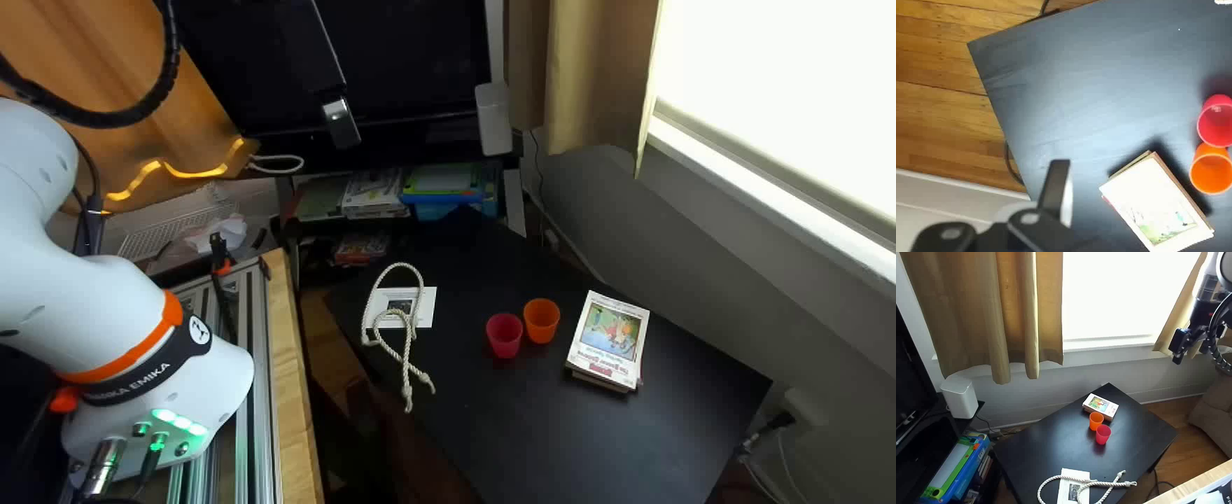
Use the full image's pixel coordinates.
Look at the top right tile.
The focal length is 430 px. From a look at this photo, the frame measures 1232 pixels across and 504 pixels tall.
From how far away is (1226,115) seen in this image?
2.437ft

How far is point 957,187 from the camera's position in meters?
1.550

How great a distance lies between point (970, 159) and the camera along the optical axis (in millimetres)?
1601

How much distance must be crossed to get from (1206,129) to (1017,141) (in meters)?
0.377

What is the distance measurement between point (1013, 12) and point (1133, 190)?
0.783 metres

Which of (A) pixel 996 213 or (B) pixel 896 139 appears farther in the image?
(B) pixel 896 139

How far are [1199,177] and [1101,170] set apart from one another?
201 mm

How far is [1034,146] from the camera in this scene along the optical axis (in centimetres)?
88.6

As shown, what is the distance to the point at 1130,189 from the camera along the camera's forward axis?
81.1 cm

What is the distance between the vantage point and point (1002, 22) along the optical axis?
1.386 meters

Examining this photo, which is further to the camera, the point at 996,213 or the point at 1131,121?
the point at 996,213

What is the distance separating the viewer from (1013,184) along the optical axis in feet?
5.199

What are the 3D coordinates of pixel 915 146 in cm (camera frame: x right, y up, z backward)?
(-53.7, -7.6, -164.5)

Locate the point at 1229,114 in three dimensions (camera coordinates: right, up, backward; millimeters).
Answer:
(291, 20, -741)

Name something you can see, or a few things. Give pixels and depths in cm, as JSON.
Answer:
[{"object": "red cup", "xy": [1221, 121], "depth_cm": 74.9}, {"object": "black table", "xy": [1078, 95], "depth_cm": 81.9}, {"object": "orange cup", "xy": [1213, 172], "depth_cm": 74.6}]

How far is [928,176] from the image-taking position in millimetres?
1603

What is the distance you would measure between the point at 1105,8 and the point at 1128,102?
0.172m

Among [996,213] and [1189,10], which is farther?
[996,213]
